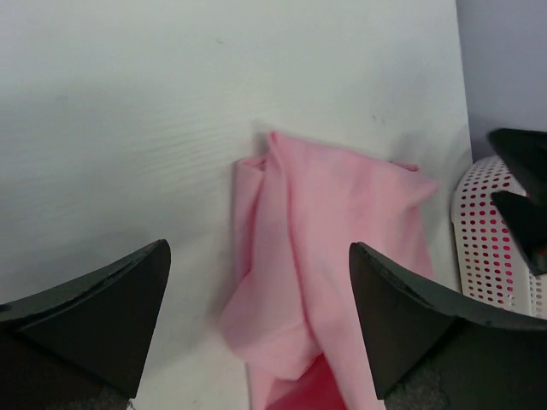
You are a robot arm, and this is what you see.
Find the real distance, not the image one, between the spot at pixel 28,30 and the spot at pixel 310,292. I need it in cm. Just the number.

19.9

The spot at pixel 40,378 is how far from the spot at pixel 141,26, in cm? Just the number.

16.7

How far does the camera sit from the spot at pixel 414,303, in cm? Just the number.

8.1

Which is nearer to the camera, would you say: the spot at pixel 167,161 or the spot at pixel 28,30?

spot at pixel 28,30

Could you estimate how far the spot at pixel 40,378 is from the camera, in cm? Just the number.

6.7

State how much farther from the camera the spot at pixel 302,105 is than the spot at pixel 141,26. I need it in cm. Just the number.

8.5

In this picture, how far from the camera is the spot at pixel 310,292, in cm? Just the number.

22.0

